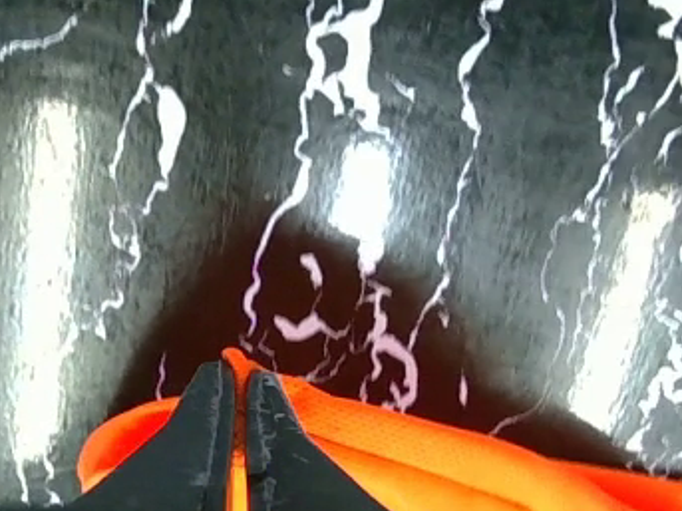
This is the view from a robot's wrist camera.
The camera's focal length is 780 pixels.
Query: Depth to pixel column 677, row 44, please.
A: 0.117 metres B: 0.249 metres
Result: B
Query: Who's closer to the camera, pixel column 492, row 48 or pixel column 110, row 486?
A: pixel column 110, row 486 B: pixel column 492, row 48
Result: A
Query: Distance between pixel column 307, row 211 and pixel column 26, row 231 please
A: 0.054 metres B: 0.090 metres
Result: B
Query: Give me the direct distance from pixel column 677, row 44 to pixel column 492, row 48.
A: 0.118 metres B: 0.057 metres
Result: B
